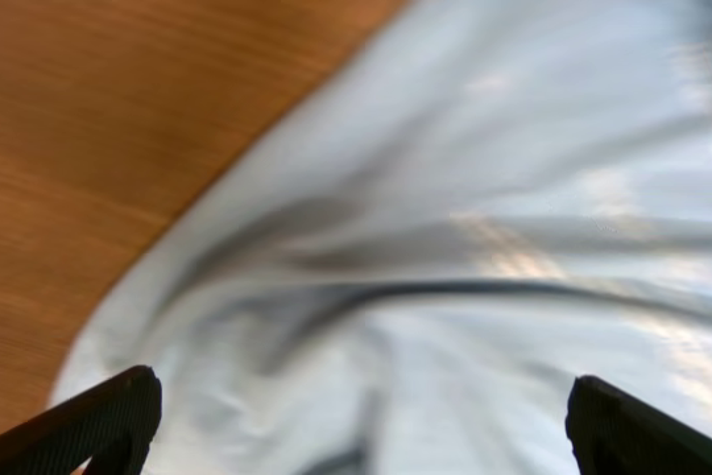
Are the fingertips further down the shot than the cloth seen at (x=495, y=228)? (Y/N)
Y.

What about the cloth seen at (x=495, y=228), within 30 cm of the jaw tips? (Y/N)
Y.

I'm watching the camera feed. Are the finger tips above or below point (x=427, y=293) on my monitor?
Below.

